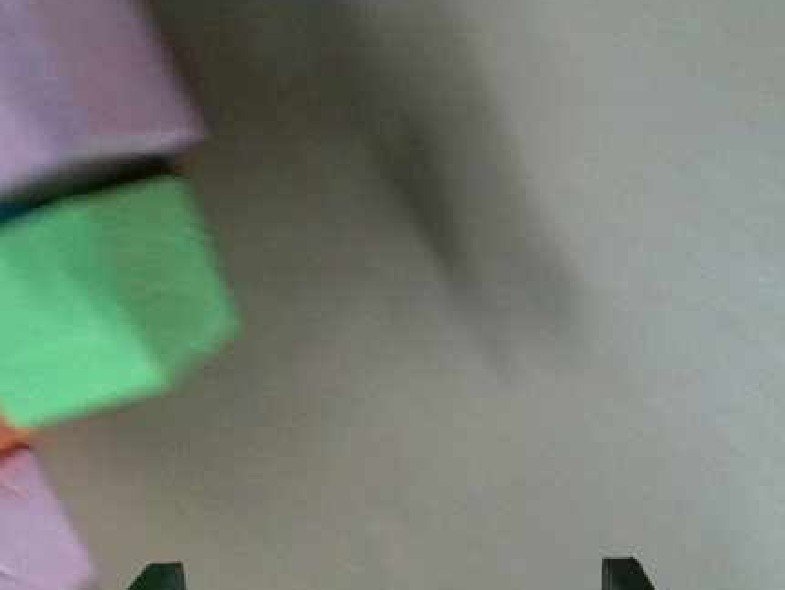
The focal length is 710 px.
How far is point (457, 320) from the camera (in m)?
0.257
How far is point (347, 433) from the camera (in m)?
0.274
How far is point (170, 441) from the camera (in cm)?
28.7
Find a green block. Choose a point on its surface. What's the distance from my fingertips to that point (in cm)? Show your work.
Where the fingertips would meet: pixel (396, 570), depth: about 16.4 cm
Green block: pixel (86, 302), depth: about 20.8 cm
Ahead = object depth - fingertip depth = 20.8 - 16.4 = 4.4 cm
Right of the fingertips: about -9.5 cm
Down from the fingertips: about -6.3 cm
Distance = sqrt(ahead^2 + right^2 + down^2) = sqrt(4.4^2 + (-9.5)^2 + (-6.3)^2) = 12.2 cm
